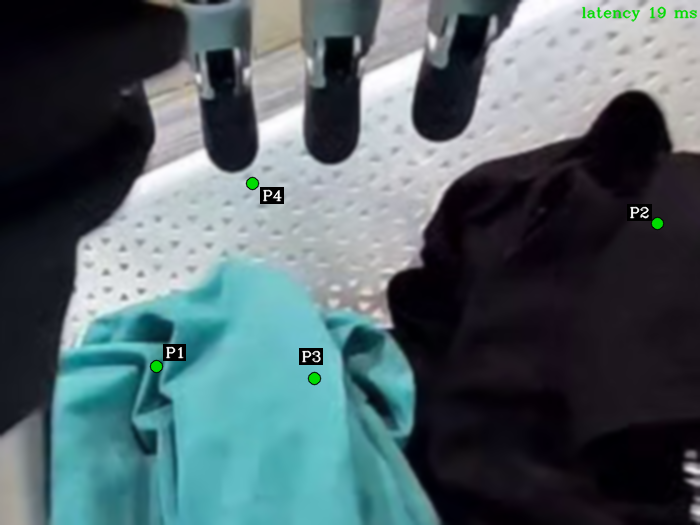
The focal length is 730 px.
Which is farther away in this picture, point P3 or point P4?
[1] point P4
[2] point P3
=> [1]
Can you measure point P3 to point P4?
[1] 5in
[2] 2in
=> [1]
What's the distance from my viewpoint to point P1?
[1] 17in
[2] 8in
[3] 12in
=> [3]
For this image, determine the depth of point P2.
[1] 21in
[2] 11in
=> [2]
